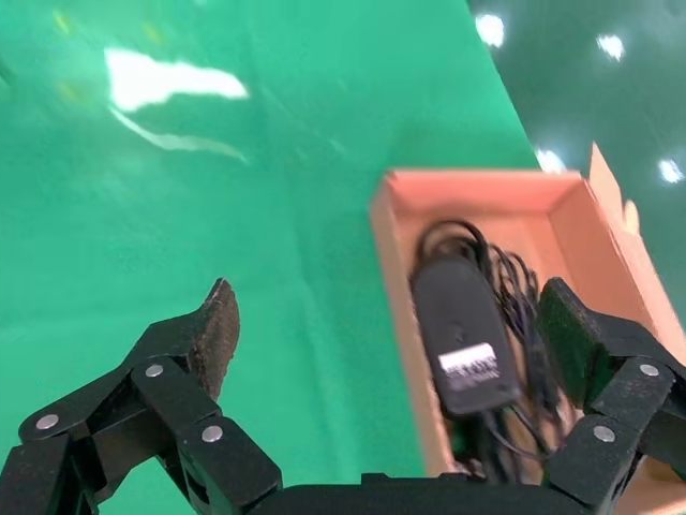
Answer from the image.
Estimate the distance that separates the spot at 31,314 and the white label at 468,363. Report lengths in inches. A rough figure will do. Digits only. 11
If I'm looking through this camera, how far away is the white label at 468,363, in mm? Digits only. 304
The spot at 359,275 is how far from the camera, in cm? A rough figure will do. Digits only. 34
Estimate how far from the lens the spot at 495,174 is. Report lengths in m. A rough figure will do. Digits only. 0.36
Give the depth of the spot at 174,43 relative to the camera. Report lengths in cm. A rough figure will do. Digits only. 40
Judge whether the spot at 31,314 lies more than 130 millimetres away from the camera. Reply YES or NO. YES
